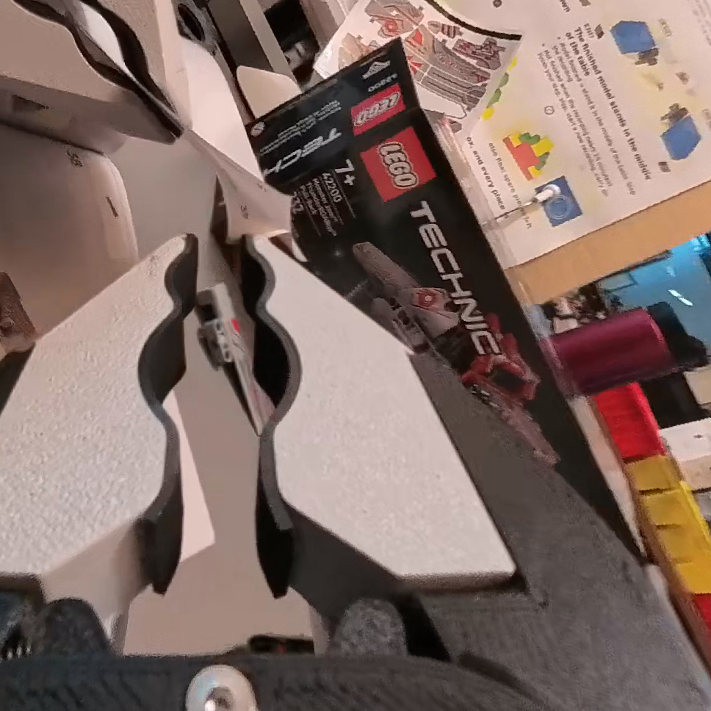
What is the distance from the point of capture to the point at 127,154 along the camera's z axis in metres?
0.29

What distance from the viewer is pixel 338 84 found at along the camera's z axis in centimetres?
35.8

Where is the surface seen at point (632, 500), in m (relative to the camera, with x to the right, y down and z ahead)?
(0.677, 0.351, 1.811)

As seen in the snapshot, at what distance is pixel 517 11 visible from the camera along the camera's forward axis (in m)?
0.44

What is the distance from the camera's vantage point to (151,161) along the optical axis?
316mm

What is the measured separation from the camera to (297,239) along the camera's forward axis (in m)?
0.34

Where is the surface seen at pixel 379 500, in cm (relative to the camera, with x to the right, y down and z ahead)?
(0.2, 1.7, 7.6)

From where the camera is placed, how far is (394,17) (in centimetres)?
41.5

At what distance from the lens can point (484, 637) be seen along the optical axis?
6.6 centimetres

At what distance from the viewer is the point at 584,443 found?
1.130 ft

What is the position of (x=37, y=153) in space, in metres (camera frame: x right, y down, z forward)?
(-0.140, -0.090, 0.228)

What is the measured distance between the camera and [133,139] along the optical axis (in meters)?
0.30
